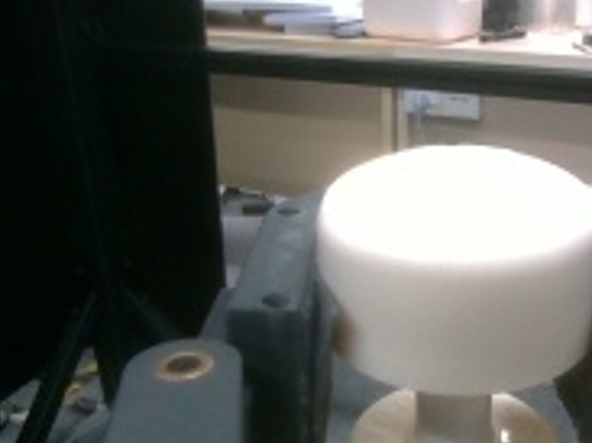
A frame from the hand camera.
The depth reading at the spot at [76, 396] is 5.4 feet.
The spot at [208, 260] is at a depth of 4.4 feet.
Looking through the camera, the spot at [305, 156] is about 5.8 feet away.
